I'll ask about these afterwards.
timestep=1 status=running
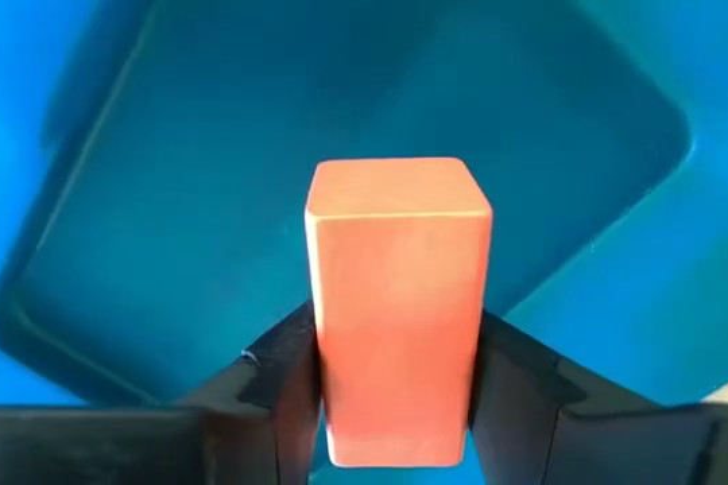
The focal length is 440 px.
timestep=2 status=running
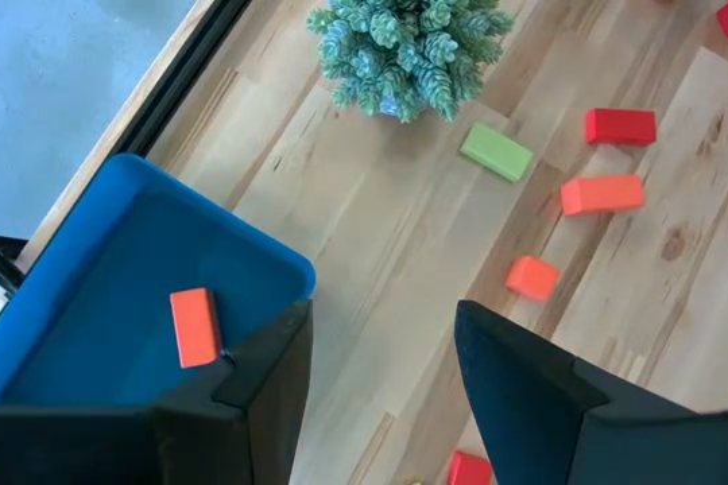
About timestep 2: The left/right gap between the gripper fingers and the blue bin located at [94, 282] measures 23.8 cm left.
